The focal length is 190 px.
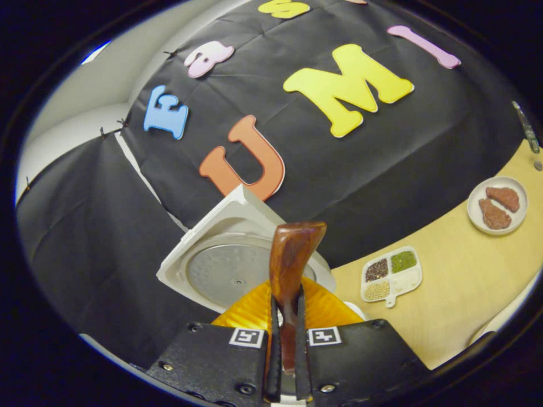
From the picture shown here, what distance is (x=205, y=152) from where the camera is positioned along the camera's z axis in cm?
60.5

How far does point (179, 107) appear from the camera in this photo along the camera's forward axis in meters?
0.566

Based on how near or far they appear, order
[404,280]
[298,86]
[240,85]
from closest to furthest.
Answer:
[404,280], [298,86], [240,85]

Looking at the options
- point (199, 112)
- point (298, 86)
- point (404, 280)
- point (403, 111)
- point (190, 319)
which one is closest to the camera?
point (404, 280)

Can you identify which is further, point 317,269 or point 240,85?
point 240,85

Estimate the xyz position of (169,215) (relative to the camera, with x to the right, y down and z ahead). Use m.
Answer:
(-0.442, 0.054, 0.694)

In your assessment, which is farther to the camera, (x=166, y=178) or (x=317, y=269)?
(x=166, y=178)

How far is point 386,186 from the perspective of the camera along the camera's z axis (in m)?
0.491

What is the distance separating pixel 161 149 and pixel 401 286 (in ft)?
3.105

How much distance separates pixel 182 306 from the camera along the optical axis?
664 millimetres

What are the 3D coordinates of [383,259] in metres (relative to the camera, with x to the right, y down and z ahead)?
(0.300, 0.173, 0.402)

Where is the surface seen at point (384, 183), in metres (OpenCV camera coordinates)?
(0.355, -0.072, 0.492)

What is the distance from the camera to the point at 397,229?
0.519m

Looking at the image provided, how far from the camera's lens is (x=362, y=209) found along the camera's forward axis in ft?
1.778

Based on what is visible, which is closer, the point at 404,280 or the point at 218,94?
the point at 404,280

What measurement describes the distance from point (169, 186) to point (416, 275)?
2.877 feet

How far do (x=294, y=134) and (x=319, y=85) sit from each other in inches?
8.14

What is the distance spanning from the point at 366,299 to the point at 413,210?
0.368 metres

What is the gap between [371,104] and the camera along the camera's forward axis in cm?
39.9

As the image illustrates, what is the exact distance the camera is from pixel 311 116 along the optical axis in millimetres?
486

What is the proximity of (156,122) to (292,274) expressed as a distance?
33.33 inches

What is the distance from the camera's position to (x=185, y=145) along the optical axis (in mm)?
609

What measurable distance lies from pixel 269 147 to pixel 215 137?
0.204 m
